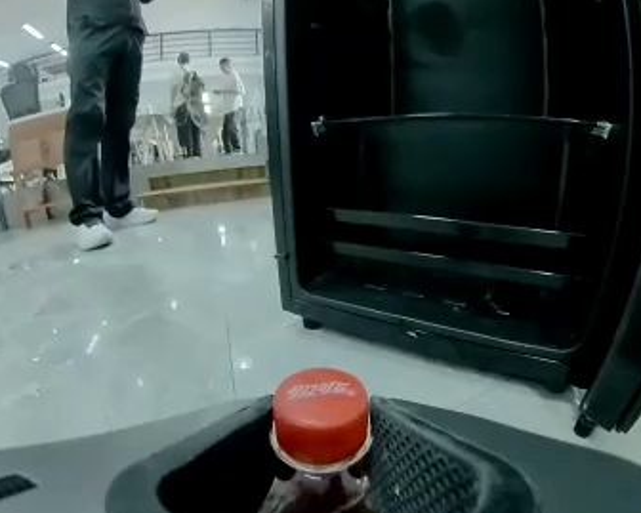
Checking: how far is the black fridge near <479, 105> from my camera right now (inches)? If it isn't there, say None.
17.1 inches
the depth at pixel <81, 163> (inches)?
33.8 inches
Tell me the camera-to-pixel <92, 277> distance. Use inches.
23.8 inches
